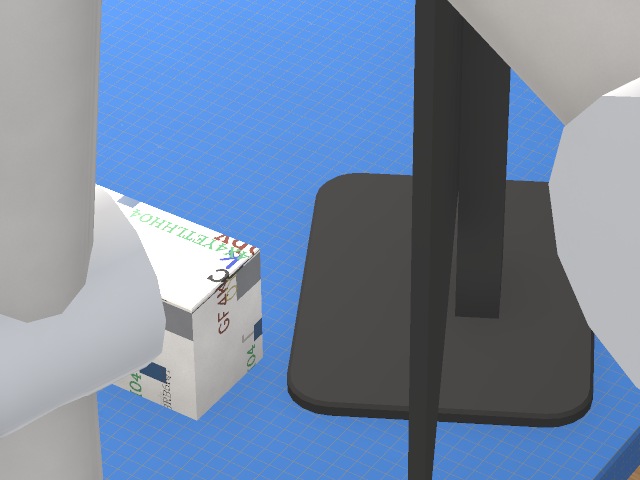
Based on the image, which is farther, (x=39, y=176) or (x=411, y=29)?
(x=411, y=29)

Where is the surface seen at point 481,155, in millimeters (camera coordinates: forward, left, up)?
(1461, -88, 46)

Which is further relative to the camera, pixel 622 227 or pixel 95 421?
pixel 95 421

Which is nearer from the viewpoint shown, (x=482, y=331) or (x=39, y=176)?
(x=39, y=176)

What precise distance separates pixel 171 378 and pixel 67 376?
0.266 m

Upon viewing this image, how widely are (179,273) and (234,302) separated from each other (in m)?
0.036

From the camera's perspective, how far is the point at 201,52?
1.770 meters

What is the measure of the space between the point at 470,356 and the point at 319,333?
87mm

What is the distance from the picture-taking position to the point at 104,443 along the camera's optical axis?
1461 mm

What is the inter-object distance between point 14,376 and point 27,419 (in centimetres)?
3.1

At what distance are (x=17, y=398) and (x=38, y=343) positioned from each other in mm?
26

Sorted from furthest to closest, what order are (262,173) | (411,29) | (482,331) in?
(411,29), (262,173), (482,331)

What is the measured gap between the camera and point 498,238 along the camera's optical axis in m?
1.494

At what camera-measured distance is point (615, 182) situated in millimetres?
728

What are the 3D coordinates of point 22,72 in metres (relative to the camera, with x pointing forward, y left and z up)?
(1.082, 0.120, 0.068)

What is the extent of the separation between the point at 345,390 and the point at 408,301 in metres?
0.087

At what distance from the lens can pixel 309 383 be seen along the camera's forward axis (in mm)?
1484

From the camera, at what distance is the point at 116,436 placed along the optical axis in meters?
1.465

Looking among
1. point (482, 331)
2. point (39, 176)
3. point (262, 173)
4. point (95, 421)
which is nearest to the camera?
point (39, 176)

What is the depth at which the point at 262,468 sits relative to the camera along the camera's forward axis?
56.83 inches

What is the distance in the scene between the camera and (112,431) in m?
1.468

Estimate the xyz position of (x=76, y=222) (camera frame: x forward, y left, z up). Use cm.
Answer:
(116.3, 10.6, 0.8)

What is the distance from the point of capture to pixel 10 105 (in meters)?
1.094
